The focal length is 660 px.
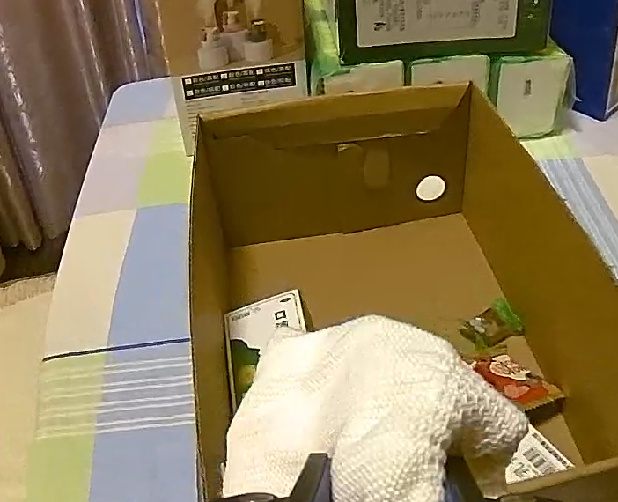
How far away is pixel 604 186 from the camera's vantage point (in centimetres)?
58.5

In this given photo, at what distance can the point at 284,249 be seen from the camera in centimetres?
54.9

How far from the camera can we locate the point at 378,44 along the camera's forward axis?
58.1 centimetres

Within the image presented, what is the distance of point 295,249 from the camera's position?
54.7 centimetres

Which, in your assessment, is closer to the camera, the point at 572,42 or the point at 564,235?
the point at 564,235

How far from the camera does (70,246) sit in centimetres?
58.3

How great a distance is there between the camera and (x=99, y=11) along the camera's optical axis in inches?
59.62

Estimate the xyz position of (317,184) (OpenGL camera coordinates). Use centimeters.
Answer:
(0.6, 5.3, -52.5)

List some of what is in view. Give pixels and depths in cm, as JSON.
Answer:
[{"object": "white cloth", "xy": [379, 430], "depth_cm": 13.8}, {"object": "cardboard box", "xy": [265, 209], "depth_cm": 53.7}]

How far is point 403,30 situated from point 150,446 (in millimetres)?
411

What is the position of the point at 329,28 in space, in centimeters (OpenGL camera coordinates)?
(1.6, 21.9, -62.3)

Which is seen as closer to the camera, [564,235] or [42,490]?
[564,235]

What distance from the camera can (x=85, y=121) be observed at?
5.548 ft

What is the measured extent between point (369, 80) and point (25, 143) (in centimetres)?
135.7

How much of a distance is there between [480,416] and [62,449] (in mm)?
358

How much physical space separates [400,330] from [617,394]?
0.21 metres

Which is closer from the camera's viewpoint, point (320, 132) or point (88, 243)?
point (320, 132)

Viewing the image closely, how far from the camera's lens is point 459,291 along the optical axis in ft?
1.62
